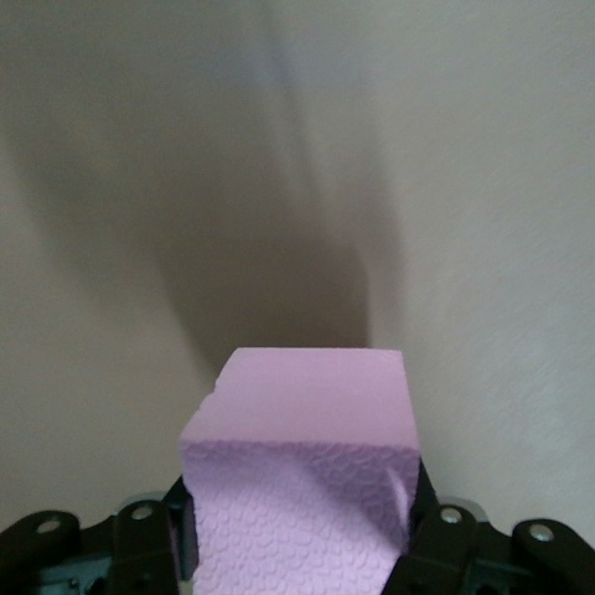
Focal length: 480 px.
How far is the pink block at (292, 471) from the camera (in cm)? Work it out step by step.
Physical size ≈ 5.6 cm
Endpoints: (184, 471), (417, 471)
Size in the image = 417 - 184 = 233 px
Depth = focal length × physical size / size in the image = 480 × 5.6 / 233 = 11.5 cm
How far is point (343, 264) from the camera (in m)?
0.194
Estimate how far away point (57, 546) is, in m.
0.100
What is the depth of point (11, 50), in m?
0.179
